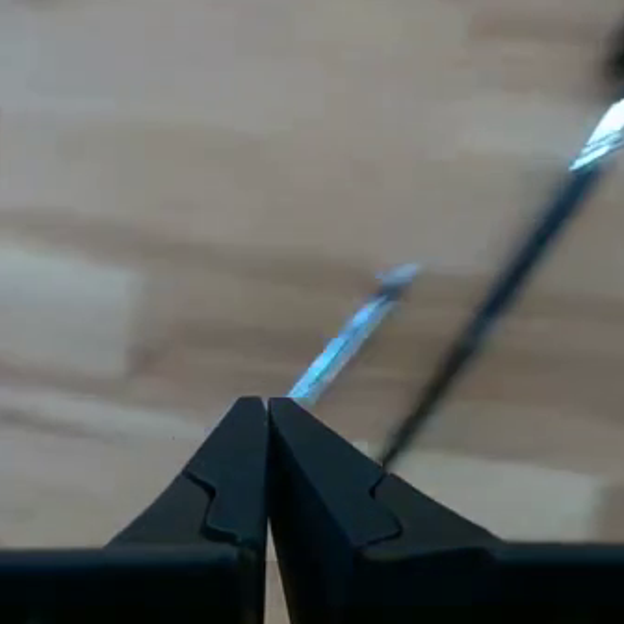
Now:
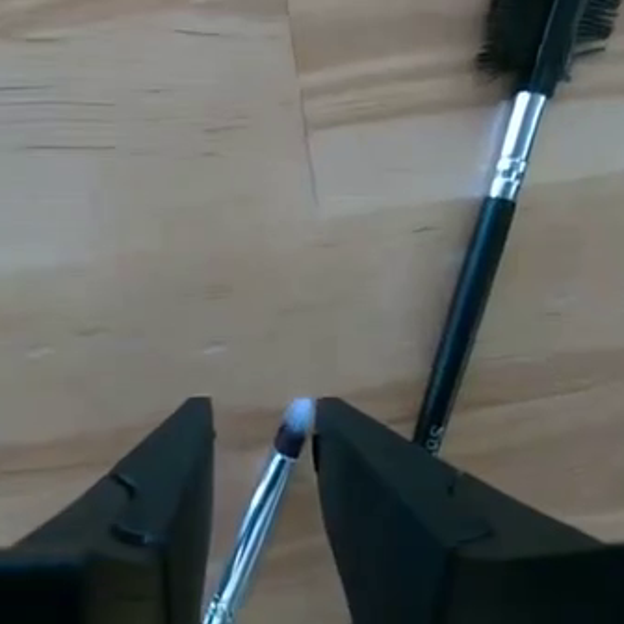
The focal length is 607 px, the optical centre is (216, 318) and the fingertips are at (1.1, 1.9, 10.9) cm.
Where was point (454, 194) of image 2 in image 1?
[557, 153]
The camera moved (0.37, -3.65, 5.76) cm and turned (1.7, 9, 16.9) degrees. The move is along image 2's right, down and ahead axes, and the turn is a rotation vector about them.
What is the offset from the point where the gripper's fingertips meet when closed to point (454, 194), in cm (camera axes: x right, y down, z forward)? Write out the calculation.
Match in image 1: (557, 153)
Lens distortion: small
Without the rotation = (557, 153) rotated by (-1.7, -9, -16.9) degrees = (386, 110)
Disparity in y = 110 - 194 = -84 px
Pixels from centre = 110 - 318 = -208 px
Depth = (focal length * move down - pixels from centre * move ahead) / disparity = (607 * (-3.65) - (-208) * 5.76) / (-84) = (-2215.55 - (-1198.08)) / (-84) = -1017.47 / (-84) = 12.1 cm
Right of the camera = (x - centre x) * depth / focal length = (454 - 216) * 12.1 / 607 = 4.7 cm
Down from the camera = (y - centre y) * depth / focal length = (194 - 318) * 12.1 / 607 = -2.5 cm
Offset = (right, down, depth) - fingertips = (4.7, -2.5, 12.1) - (1.1, 1.9, 10.9) = (3.6, -4.4, 1.2) cm
Is that point where the fingertips would close? no
